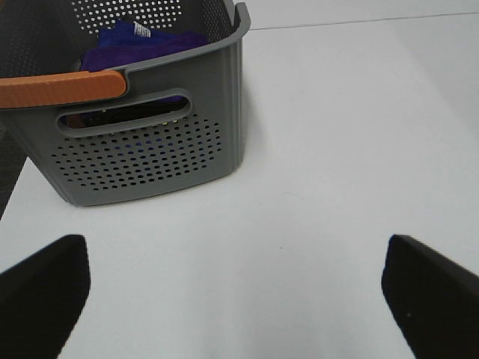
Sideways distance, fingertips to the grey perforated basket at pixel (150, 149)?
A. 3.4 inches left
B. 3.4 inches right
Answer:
A.
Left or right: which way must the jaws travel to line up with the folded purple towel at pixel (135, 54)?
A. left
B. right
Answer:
A.
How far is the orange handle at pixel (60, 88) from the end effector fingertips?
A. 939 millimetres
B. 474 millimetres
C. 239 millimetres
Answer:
C.
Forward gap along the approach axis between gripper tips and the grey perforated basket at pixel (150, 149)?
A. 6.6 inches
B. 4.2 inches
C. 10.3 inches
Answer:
C.
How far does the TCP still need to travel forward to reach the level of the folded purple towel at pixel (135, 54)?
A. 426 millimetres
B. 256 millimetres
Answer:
A.
